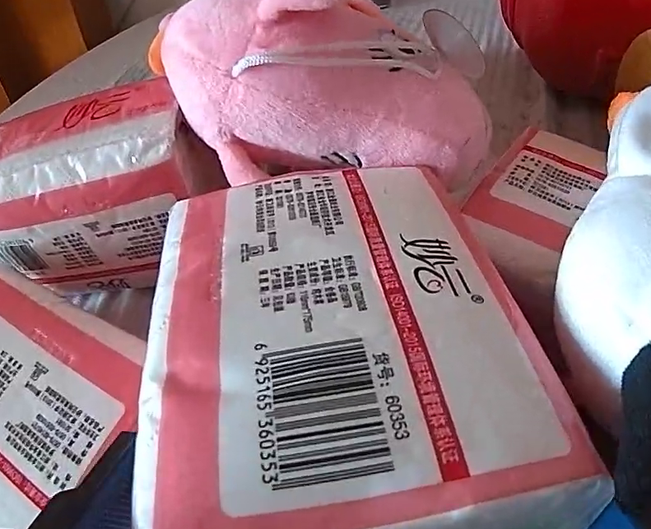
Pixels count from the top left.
how much behind the spot at pixel 281,322 is the spot at pixel 248,95
Answer in centimetres.

3.4

Find the distance between the tissue pack seen at 355,350 and the spot at pixel 281,322. Answer in centimetres.

1.8

Seen from the camera, which is farther off, the spot at pixel 220,58 or the tissue pack seen at 355,350?

spot at pixel 220,58

Say which is nearer to the lens: the spot at pixel 268,442 or the spot at pixel 419,239.

spot at pixel 268,442

Relative to the camera, is the spot at pixel 4,187 farther off than the spot at pixel 260,58?

yes

Find the real distance, not the image one, between the spot at pixel 4,187 and the spot at pixel 419,239. Answer in centimetres.

15.9

